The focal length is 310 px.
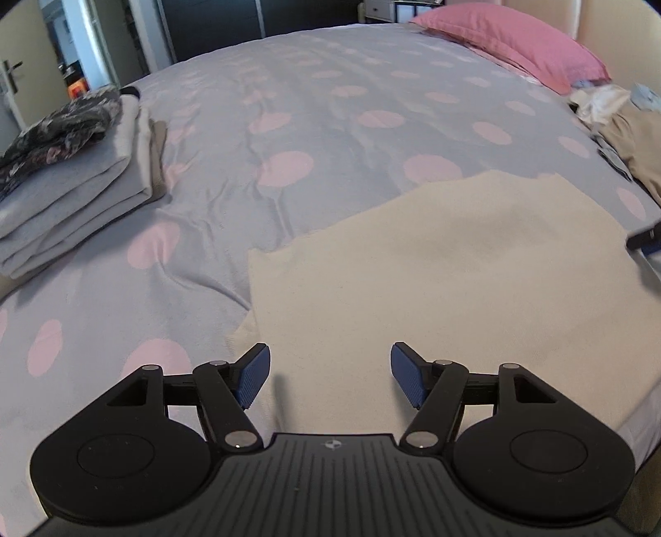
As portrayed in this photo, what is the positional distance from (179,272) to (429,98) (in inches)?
20.45

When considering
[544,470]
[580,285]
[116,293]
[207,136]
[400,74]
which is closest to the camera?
[544,470]

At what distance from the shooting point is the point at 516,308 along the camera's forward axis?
22.2 cm

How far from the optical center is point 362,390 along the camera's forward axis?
200mm

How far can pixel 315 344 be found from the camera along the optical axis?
8.70 inches

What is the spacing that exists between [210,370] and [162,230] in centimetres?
27.2

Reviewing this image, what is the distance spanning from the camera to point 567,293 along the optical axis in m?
0.228

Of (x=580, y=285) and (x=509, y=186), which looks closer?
(x=580, y=285)

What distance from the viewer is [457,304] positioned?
8.96 inches

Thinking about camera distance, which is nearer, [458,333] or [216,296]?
[458,333]

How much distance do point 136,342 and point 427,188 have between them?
0.315 m

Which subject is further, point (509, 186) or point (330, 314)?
point (509, 186)

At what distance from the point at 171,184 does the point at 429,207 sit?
32.8 cm

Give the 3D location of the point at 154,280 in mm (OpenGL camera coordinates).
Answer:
(-174, -4, -266)

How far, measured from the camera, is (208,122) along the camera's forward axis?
0.483 m

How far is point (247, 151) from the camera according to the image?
394 millimetres

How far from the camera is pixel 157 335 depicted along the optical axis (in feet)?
0.760

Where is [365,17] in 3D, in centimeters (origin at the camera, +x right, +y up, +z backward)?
(23.0, 184.2, -161.7)

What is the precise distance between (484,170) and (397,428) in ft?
1.046

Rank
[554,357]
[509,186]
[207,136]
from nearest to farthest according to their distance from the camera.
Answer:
[554,357] < [509,186] < [207,136]

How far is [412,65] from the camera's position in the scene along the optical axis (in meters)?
0.648

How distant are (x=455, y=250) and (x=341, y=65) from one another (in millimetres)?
661

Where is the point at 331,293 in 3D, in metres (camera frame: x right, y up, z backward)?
(-0.002, -0.014, -0.245)
